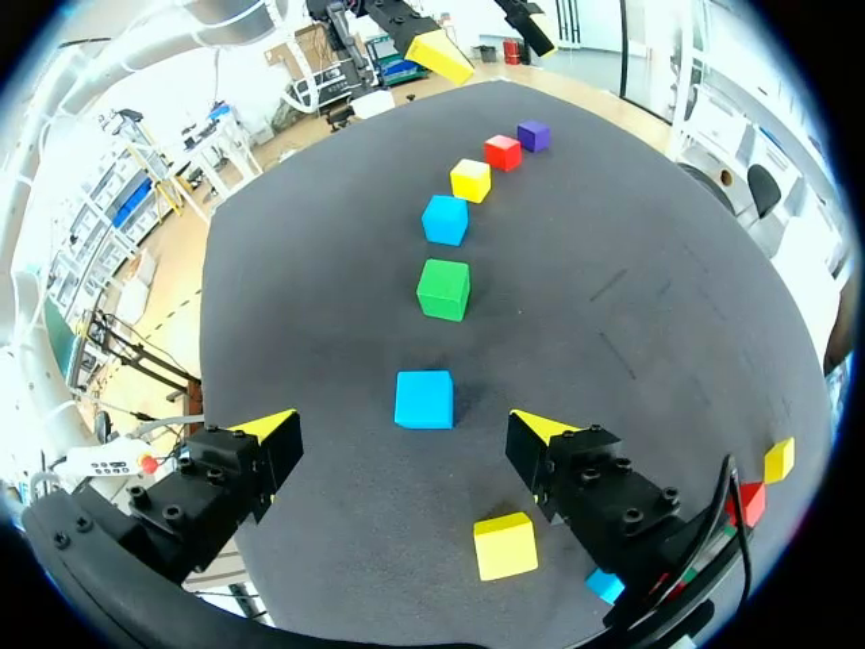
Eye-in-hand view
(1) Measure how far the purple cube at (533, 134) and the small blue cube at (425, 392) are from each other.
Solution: about 31.6 cm
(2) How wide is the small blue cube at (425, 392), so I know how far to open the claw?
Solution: about 3.1 cm
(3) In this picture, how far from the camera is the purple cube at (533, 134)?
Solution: about 27.2 cm
